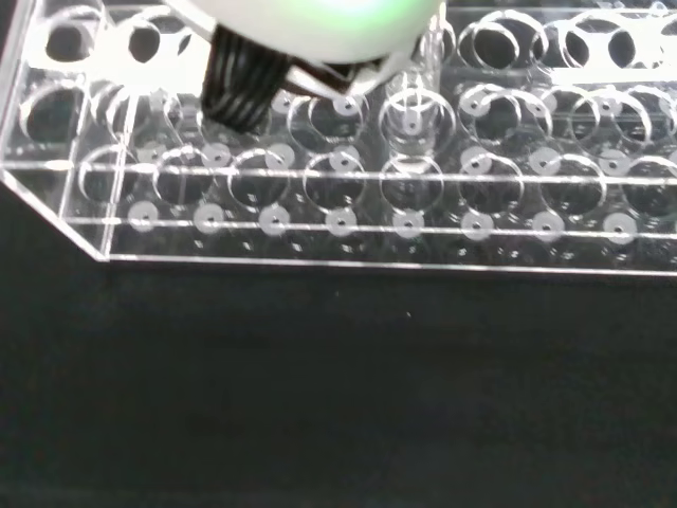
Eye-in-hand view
Between the surface at <647, 332> and the surface at <65, 209>, the distance is 7.6 in.
The scene depth at the surface at <108, 322> is 8.9 in.
From the viewpoint of this photo, the surface at <652, 203> is 8.8 in away.
The actual distance between the surface at <108, 322> and the surface at <104, 370> is close to 0.7 in.
The surface at <65, 209> sits 8.0 in from the camera.
